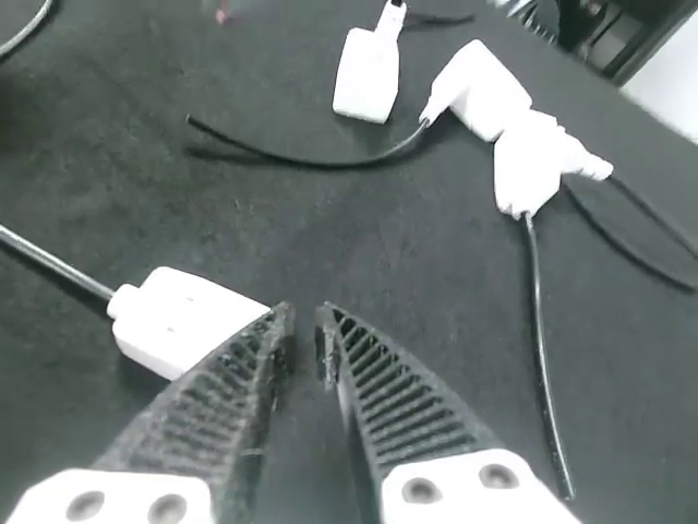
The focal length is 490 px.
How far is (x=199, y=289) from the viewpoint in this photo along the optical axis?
6.37 inches

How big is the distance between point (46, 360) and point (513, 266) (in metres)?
0.193

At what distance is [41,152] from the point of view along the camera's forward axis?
7.56 inches

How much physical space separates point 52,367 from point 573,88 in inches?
13.68

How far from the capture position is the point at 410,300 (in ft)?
0.682

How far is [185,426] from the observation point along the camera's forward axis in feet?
0.294

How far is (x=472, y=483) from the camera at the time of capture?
0.076 m

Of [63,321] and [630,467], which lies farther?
[630,467]

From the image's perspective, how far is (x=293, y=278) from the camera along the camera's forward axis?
19.6 centimetres

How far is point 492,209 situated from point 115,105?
184mm

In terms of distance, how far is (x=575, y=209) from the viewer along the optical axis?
0.274 meters

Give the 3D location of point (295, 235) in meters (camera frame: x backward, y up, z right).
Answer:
(-0.207, 0.008, -0.020)

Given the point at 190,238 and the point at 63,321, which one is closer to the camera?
the point at 63,321

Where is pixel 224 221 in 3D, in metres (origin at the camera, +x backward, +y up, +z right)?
(-0.201, 0.014, -0.048)

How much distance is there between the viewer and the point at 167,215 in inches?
7.63

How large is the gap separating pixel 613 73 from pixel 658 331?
1.234 metres

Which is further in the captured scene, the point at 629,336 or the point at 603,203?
the point at 603,203
